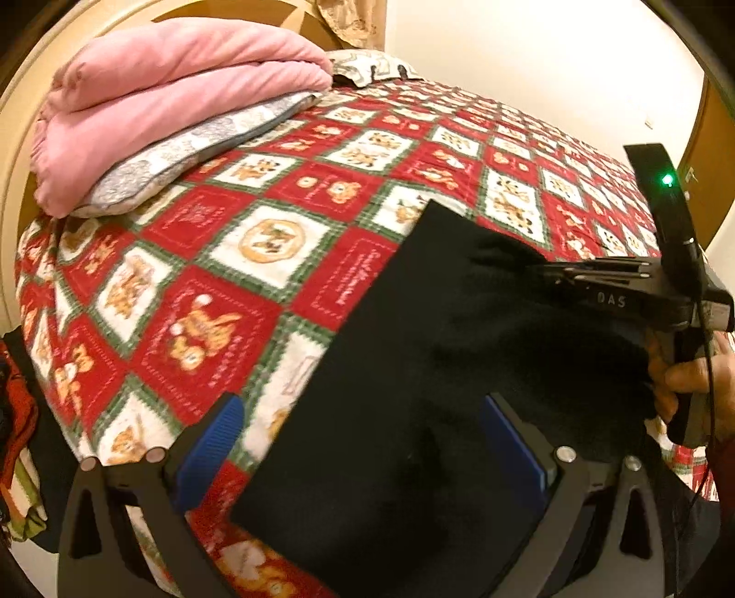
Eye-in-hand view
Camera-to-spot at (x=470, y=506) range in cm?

10.6 cm

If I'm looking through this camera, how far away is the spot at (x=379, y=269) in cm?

19.4 cm

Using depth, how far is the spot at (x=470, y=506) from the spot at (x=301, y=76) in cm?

58.6 cm

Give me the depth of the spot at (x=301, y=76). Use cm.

35.3 cm

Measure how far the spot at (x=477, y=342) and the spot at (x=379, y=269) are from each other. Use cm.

8.4 cm

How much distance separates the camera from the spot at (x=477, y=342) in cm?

15.3 cm

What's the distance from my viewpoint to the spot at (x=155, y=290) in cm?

17.4 cm

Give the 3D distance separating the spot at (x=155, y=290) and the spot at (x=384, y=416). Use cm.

18.7 cm

